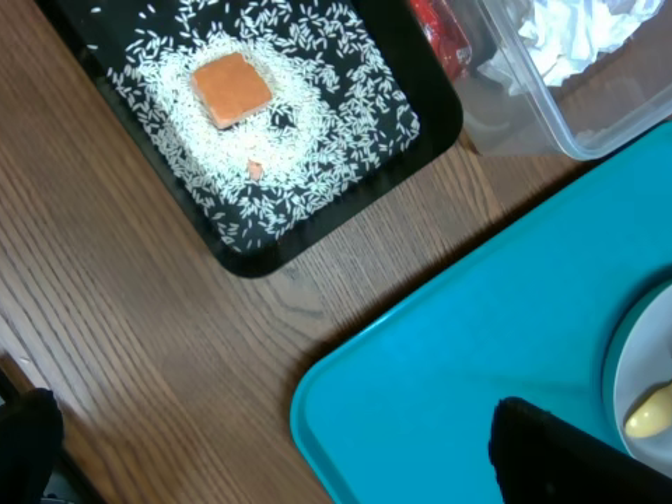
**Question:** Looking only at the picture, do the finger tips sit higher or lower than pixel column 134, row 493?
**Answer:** Higher

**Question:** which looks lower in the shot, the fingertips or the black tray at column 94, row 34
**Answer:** The fingertips

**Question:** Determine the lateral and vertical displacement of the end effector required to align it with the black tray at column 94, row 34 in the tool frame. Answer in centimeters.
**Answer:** Left 11.6cm; up 7.1cm

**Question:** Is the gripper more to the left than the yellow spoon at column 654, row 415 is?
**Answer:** Yes

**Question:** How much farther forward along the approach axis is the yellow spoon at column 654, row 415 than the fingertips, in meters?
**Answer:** 0.213m

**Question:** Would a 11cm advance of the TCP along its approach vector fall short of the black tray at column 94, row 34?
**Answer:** Yes

